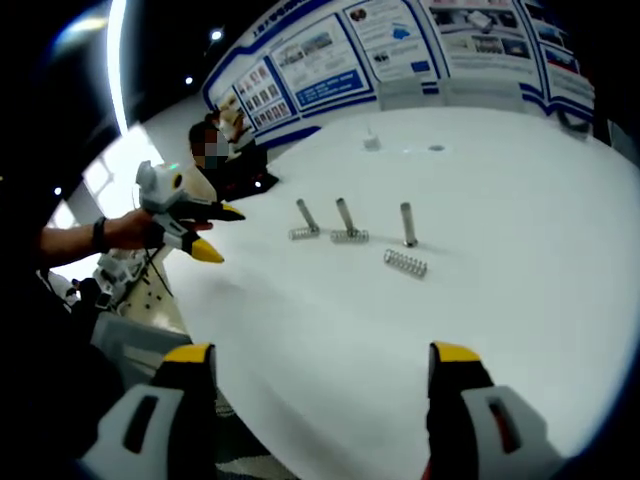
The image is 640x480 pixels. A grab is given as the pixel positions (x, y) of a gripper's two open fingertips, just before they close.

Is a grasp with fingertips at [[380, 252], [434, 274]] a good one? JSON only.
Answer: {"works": true}

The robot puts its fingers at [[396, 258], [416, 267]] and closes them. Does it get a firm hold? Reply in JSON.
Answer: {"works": false, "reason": "too_narrow"}

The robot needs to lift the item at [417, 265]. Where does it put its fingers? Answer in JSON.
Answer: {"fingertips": [[380, 253], [433, 276]]}

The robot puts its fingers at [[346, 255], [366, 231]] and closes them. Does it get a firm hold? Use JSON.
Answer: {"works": false, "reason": "misses"}

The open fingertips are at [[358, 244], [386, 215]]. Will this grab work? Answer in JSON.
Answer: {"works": false, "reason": "misses"}

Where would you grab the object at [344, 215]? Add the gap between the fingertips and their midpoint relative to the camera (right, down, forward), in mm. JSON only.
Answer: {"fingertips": [[340, 229], [358, 210]], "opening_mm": 41, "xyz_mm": [35, -37, 274]}

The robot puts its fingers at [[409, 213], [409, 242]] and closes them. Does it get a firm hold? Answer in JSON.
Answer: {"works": true}

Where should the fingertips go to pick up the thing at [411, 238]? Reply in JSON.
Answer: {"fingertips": [[396, 231], [420, 223]]}

